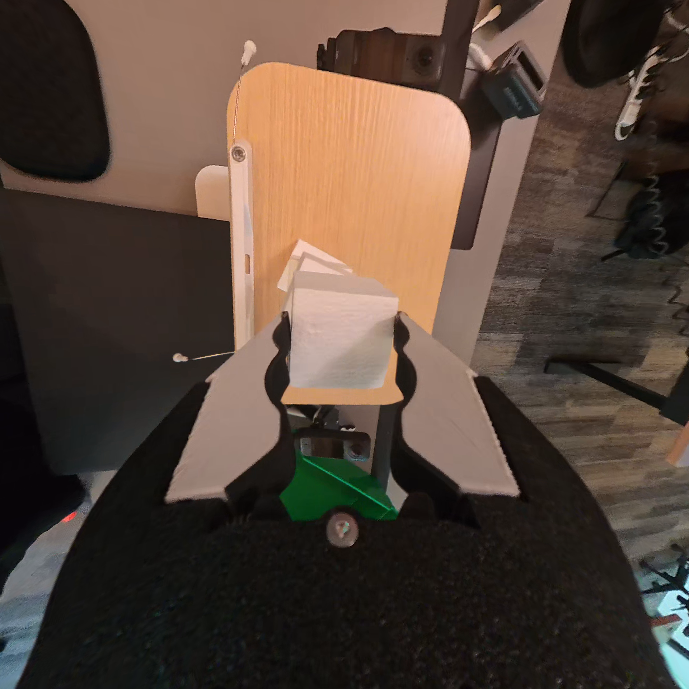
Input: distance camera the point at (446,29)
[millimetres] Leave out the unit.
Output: 410
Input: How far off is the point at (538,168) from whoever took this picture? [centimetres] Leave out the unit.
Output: 130.3
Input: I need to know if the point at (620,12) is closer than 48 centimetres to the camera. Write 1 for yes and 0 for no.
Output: 0
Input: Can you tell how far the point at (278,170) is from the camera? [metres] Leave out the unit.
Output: 0.278
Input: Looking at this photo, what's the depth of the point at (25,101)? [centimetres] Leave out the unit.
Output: 33.5
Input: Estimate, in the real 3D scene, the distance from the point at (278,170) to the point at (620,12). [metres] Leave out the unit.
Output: 1.729
